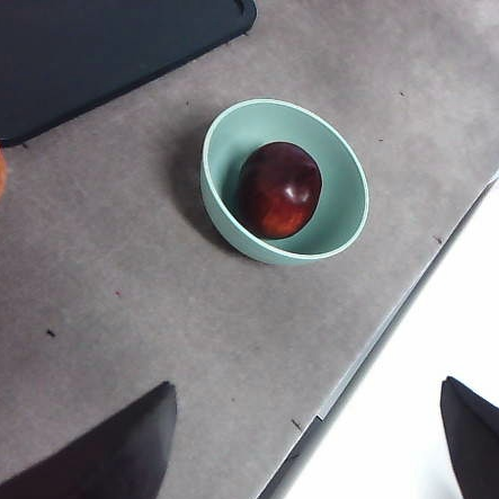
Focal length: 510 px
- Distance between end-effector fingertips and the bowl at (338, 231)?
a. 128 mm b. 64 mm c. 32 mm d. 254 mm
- d
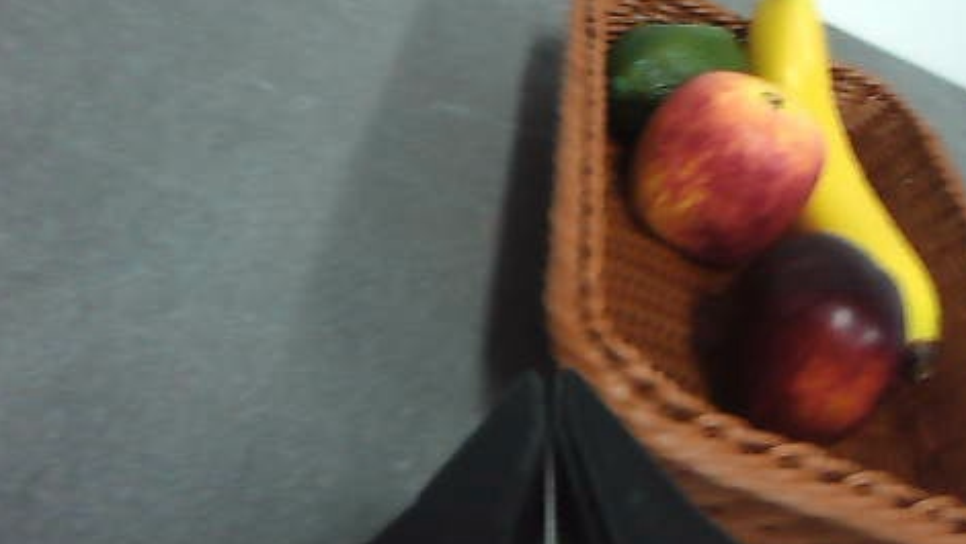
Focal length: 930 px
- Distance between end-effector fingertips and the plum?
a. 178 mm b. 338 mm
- a
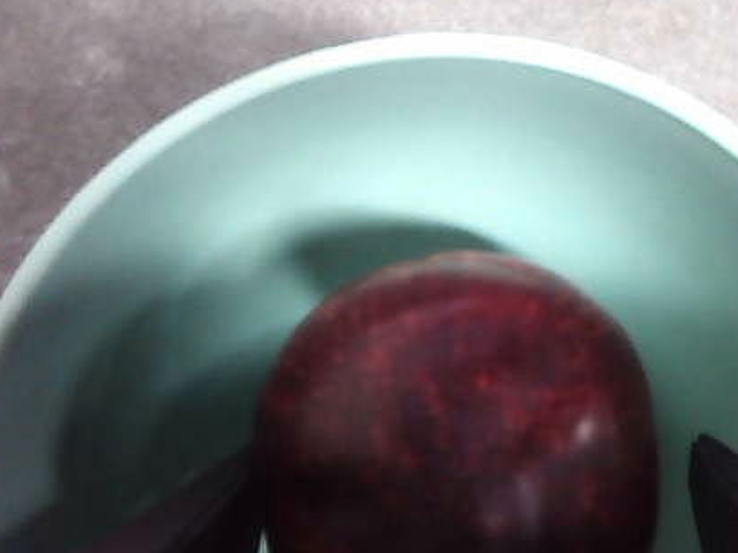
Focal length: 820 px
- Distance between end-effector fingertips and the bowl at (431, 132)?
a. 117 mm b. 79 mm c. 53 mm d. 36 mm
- c
